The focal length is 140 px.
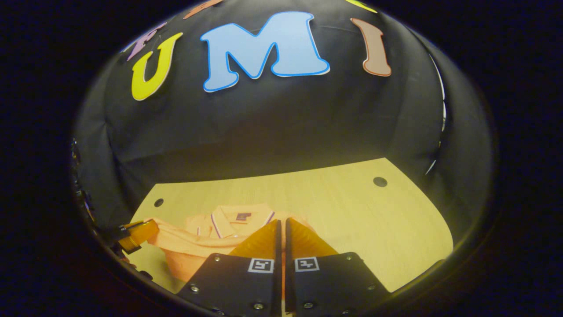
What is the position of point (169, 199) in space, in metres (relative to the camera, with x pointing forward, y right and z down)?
(0.396, -0.437, 0.161)

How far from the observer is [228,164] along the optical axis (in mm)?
453

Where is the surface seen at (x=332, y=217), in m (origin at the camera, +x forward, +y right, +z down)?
(0.313, 0.126, 0.156)

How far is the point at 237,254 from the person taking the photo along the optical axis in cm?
7.4

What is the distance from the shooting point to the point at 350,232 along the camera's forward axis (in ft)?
0.864

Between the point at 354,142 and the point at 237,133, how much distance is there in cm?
38.8

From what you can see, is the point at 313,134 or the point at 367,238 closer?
the point at 367,238

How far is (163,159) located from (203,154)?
0.204 meters

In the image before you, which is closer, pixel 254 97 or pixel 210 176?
pixel 254 97

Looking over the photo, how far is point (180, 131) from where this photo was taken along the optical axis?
366 millimetres

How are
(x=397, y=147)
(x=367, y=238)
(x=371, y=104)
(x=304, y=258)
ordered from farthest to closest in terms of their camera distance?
(x=397, y=147) > (x=371, y=104) > (x=367, y=238) > (x=304, y=258)

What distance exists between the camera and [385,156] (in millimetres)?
496

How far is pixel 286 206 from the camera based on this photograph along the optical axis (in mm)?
366

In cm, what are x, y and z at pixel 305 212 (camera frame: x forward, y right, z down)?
(33.8, 6.1, 14.7)

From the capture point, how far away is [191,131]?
14.60 inches

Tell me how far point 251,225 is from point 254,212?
43mm

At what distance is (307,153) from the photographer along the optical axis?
45.2 cm

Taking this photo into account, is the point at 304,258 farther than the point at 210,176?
No

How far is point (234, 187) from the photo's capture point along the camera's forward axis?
1.474ft

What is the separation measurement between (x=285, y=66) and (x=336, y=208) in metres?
0.445

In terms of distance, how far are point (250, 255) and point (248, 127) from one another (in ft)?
1.208

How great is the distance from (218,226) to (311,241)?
300 mm

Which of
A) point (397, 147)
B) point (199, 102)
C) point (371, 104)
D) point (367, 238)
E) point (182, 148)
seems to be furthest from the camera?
point (397, 147)
